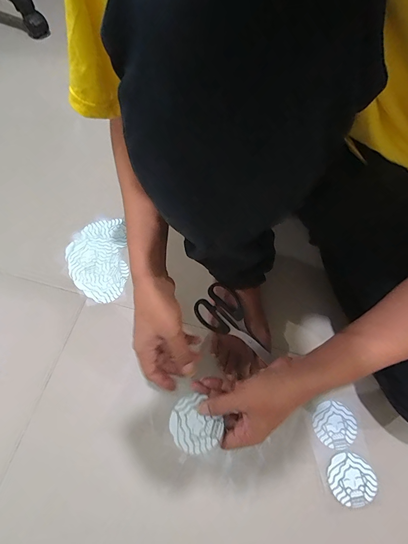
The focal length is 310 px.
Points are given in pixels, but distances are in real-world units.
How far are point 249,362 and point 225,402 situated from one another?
0.132 metres

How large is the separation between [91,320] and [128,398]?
0.149 m

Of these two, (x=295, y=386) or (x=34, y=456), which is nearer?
(x=295, y=386)

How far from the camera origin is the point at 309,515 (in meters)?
0.417

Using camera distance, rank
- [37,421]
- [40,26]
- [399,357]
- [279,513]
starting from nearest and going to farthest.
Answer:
[399,357] → [279,513] → [37,421] → [40,26]

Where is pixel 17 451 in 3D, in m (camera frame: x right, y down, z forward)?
(-0.274, 0.264, 0.448)

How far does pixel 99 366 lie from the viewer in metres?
0.502

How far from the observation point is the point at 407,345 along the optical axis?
0.330m

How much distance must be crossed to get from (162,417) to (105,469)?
10.9cm

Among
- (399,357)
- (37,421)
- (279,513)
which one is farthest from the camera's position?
(37,421)

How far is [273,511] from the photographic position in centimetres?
42.5

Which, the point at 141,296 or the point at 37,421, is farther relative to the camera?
the point at 37,421

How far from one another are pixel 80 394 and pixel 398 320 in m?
0.457

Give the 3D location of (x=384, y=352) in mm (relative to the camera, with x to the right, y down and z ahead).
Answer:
(196, 87, 331)

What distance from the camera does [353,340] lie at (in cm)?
34.7

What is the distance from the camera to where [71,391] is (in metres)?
0.483

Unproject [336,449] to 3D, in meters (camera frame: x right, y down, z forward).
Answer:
(0.201, 0.270, 0.463)

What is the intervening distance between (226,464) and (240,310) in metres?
0.226

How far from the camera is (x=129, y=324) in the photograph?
1.758ft

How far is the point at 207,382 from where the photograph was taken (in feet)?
1.358

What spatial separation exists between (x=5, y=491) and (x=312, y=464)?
0.441m

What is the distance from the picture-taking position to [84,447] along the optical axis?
0.463 metres

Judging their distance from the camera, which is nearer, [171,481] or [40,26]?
[171,481]
